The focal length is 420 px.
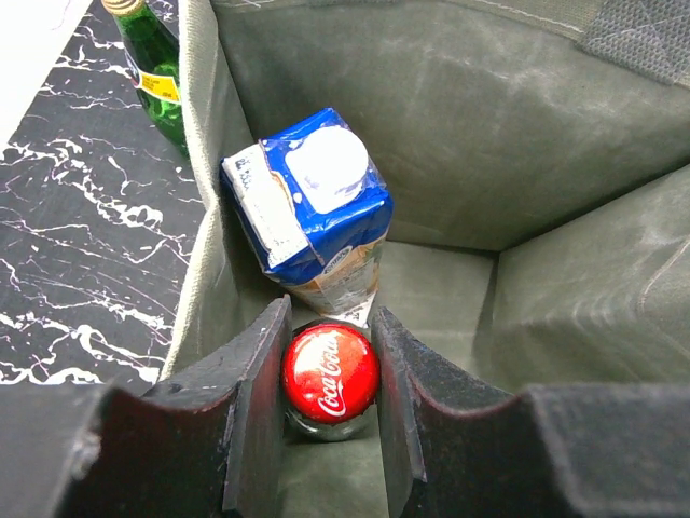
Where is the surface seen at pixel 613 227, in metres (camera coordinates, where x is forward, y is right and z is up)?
(0.212, 0.140, 0.018)

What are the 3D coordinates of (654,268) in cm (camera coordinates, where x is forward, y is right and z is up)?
(17.0, 13.0, -0.3)

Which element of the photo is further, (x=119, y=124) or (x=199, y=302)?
(x=119, y=124)

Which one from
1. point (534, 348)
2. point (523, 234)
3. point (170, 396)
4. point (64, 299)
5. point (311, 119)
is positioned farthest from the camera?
point (64, 299)

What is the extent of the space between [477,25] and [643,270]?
0.412 feet

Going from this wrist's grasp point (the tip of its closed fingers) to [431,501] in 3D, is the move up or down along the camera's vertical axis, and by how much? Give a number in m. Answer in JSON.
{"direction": "down", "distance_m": 0.021}

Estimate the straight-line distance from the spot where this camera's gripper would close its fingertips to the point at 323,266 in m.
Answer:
0.071

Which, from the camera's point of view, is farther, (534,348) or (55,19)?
(55,19)

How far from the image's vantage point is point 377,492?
0.493ft

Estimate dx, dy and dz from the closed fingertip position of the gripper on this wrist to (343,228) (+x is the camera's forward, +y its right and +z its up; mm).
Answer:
(40, 5, 34)

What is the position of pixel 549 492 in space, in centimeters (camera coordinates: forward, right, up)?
(3.5, 1.8, -1.9)

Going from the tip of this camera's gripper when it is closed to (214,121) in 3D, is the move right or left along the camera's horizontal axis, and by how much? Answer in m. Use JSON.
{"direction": "left", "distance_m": 0.048}

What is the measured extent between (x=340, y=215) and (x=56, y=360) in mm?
355

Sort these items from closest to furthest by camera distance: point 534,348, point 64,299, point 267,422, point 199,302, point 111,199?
point 267,422
point 199,302
point 534,348
point 64,299
point 111,199

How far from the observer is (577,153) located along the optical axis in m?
0.219

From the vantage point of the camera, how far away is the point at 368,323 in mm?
400

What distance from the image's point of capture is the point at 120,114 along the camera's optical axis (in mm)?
468

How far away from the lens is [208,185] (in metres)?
0.133

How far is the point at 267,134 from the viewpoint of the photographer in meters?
0.254

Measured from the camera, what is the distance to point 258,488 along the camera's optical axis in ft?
0.300

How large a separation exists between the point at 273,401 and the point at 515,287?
246mm

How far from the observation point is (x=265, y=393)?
100mm

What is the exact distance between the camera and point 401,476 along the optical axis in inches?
3.51

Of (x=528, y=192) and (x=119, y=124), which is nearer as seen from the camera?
(x=528, y=192)

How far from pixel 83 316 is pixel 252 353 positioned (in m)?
0.383

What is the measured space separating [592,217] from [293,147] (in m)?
0.176

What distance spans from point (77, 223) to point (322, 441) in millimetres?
374
